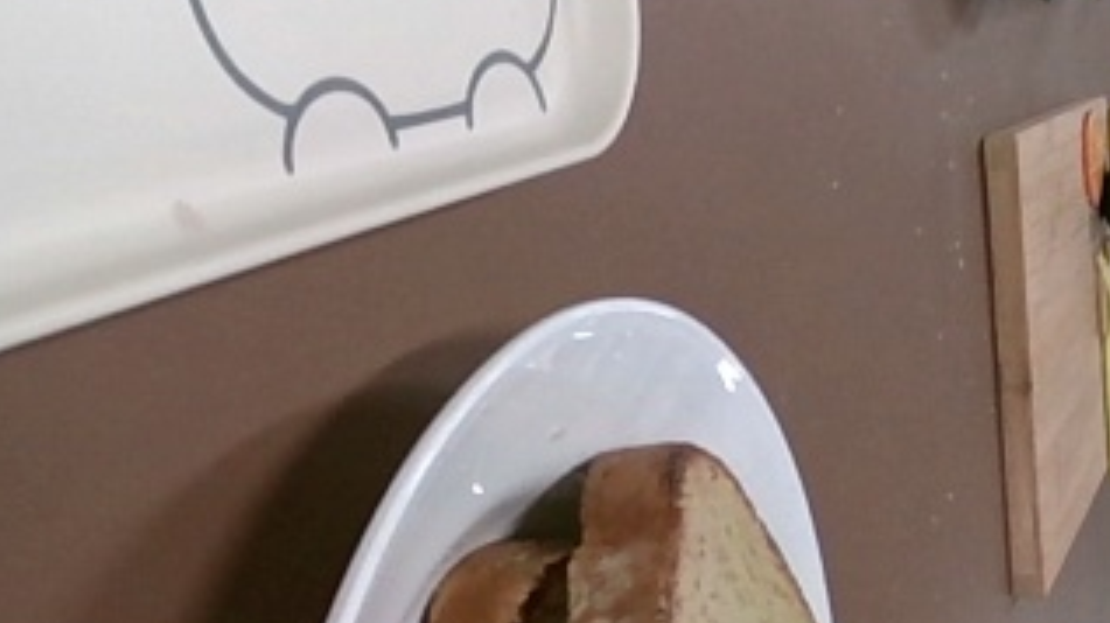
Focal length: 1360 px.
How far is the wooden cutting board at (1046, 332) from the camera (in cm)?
71.9
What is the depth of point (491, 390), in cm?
20.3
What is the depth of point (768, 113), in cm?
40.3
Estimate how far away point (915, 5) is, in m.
0.552
